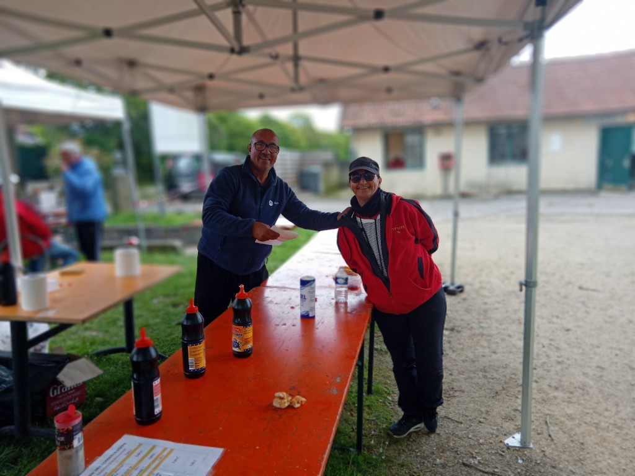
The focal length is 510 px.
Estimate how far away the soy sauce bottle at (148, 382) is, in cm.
147.7
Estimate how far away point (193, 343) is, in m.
1.75
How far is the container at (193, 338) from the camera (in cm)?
179.1
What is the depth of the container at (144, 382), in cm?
147.7
